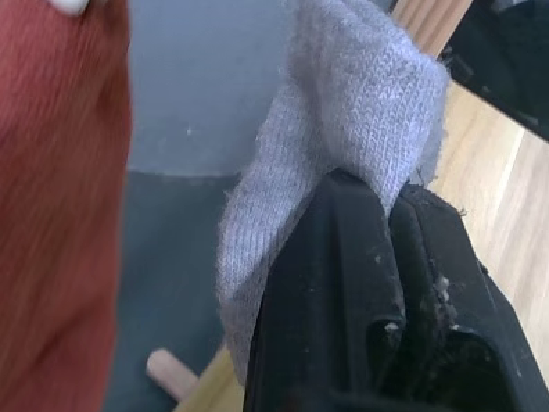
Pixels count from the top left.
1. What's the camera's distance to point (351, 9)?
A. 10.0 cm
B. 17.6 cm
A
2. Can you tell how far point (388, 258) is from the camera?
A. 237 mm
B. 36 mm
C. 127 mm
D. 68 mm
D
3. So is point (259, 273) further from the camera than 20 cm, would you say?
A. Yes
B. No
B
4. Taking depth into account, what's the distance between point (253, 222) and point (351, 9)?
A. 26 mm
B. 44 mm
B
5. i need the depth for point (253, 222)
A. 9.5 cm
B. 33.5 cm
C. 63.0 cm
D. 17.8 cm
A
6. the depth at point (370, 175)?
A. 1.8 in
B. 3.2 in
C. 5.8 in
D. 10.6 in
B
